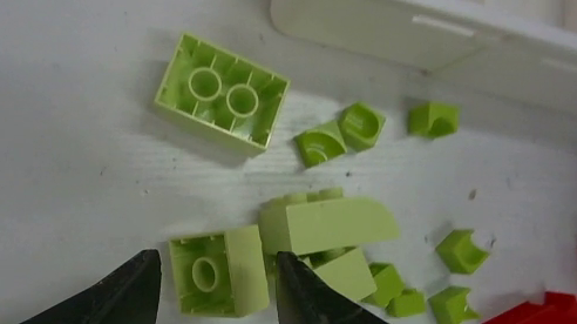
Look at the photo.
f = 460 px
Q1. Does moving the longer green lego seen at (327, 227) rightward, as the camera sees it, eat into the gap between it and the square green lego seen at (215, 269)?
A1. no

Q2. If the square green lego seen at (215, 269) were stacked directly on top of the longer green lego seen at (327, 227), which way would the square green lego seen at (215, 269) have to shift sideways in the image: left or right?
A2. right

